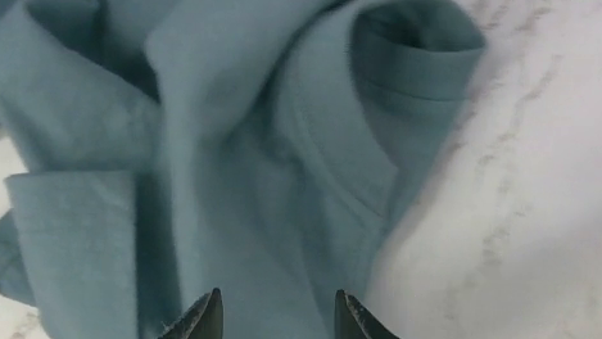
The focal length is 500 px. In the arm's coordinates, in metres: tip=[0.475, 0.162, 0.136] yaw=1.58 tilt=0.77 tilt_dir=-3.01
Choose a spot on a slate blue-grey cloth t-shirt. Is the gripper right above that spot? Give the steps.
Slate blue-grey cloth t-shirt: pixel (227, 111)
Where the gripper would land: (301, 264)
Offset right in the picture ≈ -0.028 m
Offset up in the picture ≈ 0.067 m
Picture right, in the arm's axes = (cos(yaw), sin(yaw)) = (cos(1.58), sin(1.58)) = (-0.009, 1.000)
Picture up, in the arm's axes = (-sin(yaw), cos(yaw)) = (-1.000, -0.009)
Move = offset right * picture right + offset up * picture up = -0.028 * (-0.009, 1.000) + 0.067 * (-1.000, -0.009) = (-0.067, -0.029) m
Goal = tip + move = (0.475, 0.162) + (-0.067, -0.029) = (0.408, 0.133) m
Distance to move = sqrt((-0.067)^2 + (-0.029)^2) = 0.073 m
Lined up (within 0.02 m)? 0.073 >= 0.02, so no
